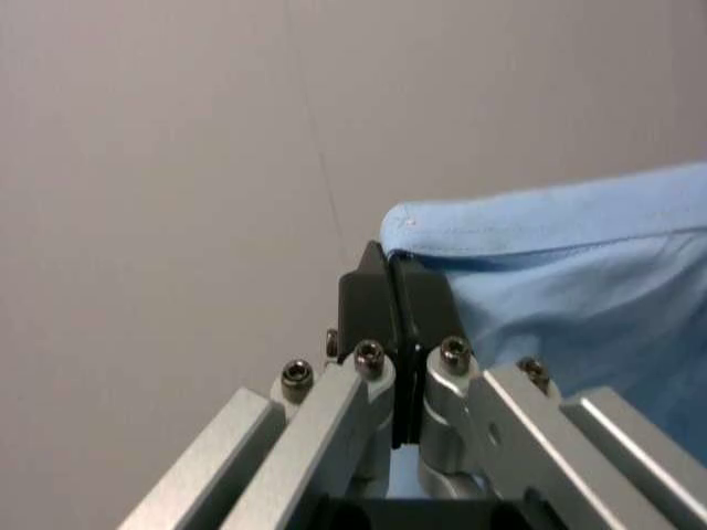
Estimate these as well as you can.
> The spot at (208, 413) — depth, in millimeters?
429 mm
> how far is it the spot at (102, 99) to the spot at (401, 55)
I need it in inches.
15.4 in
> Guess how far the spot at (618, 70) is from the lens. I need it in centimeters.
52.1 cm
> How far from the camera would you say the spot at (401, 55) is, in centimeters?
49.7 cm
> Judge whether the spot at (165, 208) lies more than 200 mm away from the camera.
yes
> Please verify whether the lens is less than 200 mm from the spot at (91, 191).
no
